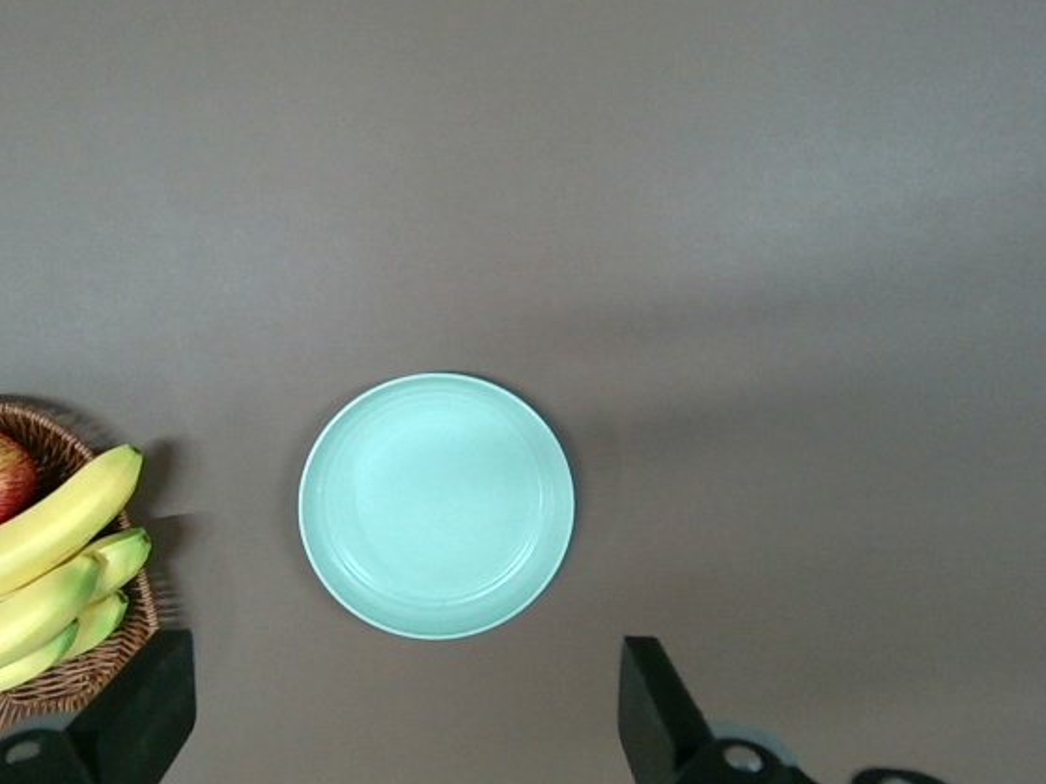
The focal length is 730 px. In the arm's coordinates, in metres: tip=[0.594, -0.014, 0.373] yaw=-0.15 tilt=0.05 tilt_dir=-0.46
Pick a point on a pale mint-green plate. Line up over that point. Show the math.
Pale mint-green plate: pixel (438, 484)
Going straight down, the gripper lands at: (418, 437)
Offset right in the picture ≈ 0.013 m
Offset up in the picture ≈ -0.037 m
Picture right, in the arm's axes = (cos(yaw), sin(yaw)) = (cos(-0.15), sin(-0.15)) = (0.989, -0.149)
Picture up, in the arm's axes = (-sin(yaw), cos(yaw)) = (0.149, 0.989)
Move = offset right · picture right + offset up · picture up = 0.013 · (0.989, -0.149) + (-0.037) · (0.149, 0.989) = (0.007, -0.039) m
Goal = tip + move = (0.594, -0.014) + (0.007, -0.039) = (0.601, -0.053) m
Length of the move = √(0.007² + (-0.039)²) = 0.040 m
Already lined up (within 0.02 m)? 0.040 ≥ 0.02, so no
